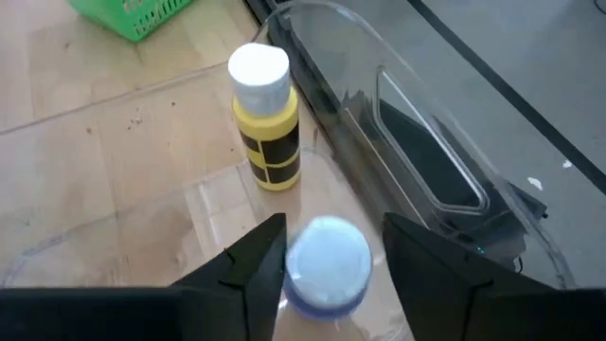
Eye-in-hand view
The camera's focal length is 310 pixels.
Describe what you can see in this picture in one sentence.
Two dark gripper fingers are on either side of a white-capped container with a blue lower part, near a yellow bottle with black bands and some clear plastic on a light wooden surface.
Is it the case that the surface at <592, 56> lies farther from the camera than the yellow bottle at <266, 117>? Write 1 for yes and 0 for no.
1
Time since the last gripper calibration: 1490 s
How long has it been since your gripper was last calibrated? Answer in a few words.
1490 seconds
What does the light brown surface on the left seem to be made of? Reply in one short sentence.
It seems to be made of wood.
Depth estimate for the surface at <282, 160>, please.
Roughly 6.8 inches.
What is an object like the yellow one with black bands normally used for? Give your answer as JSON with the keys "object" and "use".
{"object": "bottle", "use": "holding and dispensing a liquid"}
